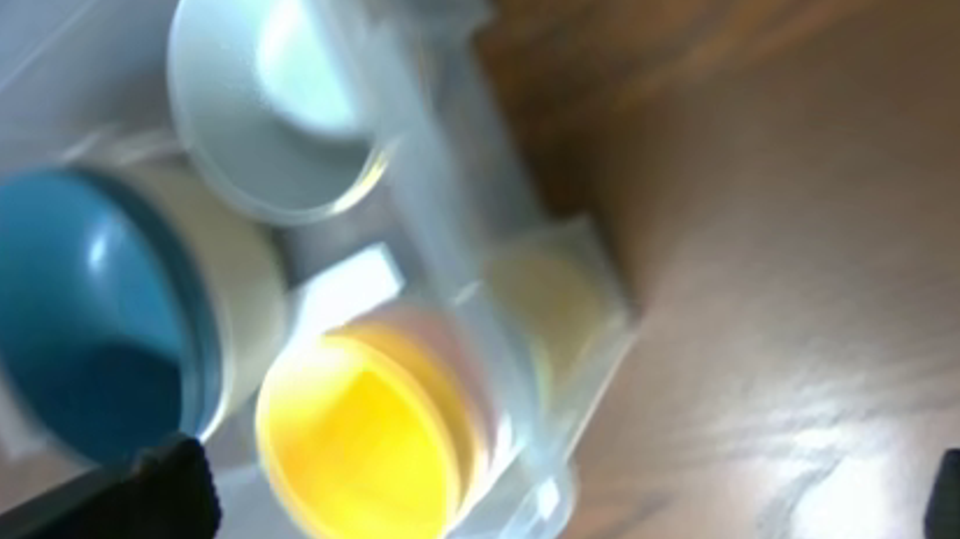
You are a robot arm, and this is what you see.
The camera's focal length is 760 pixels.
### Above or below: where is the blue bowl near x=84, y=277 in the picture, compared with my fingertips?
above

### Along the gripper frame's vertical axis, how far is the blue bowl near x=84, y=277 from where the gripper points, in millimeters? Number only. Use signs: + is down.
138

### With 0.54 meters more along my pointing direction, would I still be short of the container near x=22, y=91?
no

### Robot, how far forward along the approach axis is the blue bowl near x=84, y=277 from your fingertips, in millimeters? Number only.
315

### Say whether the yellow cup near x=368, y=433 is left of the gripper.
yes

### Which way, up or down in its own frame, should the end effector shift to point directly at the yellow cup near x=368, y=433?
down

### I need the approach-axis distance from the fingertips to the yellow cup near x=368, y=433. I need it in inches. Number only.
5.4

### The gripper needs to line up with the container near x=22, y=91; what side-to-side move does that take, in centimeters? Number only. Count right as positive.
-27.1

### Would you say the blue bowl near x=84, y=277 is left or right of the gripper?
left

